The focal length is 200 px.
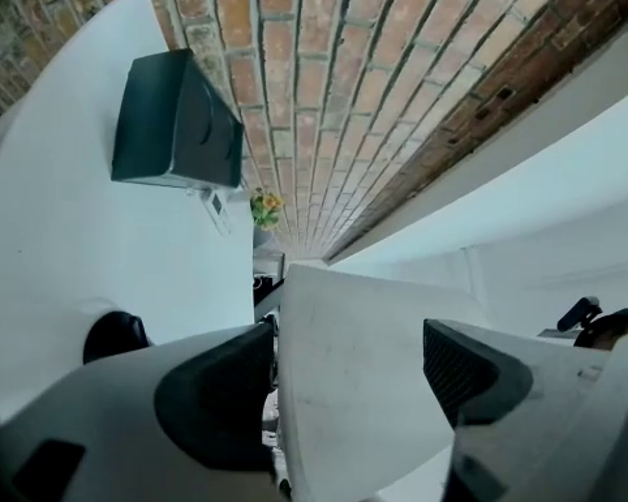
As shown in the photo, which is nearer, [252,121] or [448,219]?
[252,121]

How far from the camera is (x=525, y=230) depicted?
807 millimetres

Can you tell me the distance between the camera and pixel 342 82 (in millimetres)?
294

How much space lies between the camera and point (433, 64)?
220 mm

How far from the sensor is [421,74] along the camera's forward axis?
0.248 metres

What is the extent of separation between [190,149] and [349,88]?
30.8 centimetres

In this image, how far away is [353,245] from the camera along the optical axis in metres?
1.788

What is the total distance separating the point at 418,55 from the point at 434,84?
80 mm

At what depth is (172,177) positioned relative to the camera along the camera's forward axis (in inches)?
9.14

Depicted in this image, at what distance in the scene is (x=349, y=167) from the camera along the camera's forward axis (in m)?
0.601

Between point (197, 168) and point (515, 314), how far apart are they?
2.021 metres

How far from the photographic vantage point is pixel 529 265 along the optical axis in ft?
3.115

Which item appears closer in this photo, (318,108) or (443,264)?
(318,108)

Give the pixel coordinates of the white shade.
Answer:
[355, 410]

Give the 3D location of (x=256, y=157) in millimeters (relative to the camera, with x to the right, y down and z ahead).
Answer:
(-178, -269, 540)

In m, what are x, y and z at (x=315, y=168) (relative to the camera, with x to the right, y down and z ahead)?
(0.001, -0.267, 0.610)

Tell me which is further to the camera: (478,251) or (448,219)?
(478,251)

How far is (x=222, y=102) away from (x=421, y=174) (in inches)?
25.87
